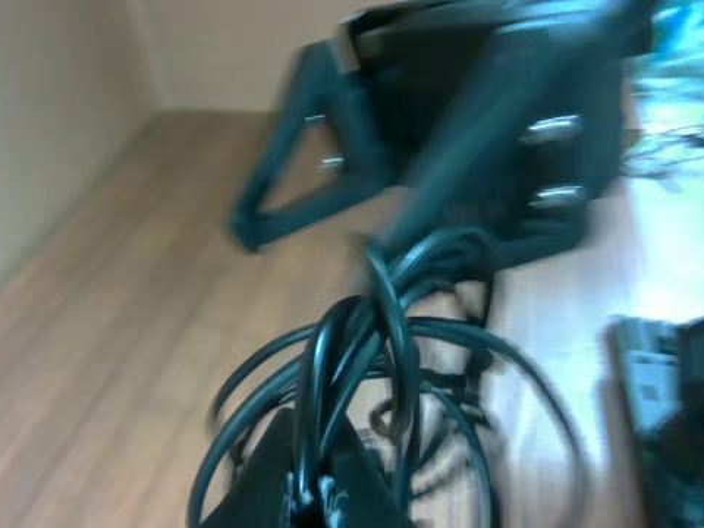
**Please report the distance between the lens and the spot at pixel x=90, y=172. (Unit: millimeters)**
I'd say 734 millimeters.

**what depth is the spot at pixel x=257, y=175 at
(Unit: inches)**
6.2 inches or so.

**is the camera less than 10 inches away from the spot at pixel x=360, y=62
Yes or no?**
yes

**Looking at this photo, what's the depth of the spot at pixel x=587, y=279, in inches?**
Close to 22.1 inches.

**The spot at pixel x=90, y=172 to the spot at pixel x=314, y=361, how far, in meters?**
My estimate is 0.787 meters.

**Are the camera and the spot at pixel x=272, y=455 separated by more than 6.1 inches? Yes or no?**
no

